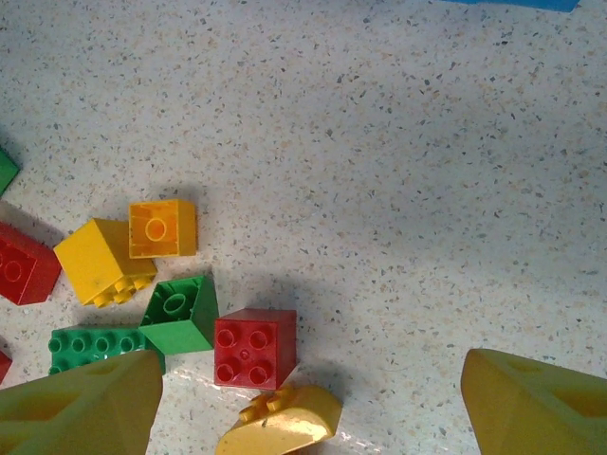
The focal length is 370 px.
What's the image-vertical offset of the curved yellow brick at pixel (287, 421) from the gripper's line in the wrist camera, in cm? Reply in plain English.
=> Offset is 8.5 centimetres down.
To grab the green brick at pixel (9, 170), do I steer left or right? Reply in plain English.
=> Left, no doubt.
How far must I translate sideways so my jaws align with the green block at pixel (180, 317), in cm? Reply in plain English.
=> 6.9 centimetres left or so.
Current distance from fingertips to the yellow block at pixel (100, 269), in cm? Reply in plain English.
=> Around 15.7 centimetres to the yellow block at pixel (100, 269).
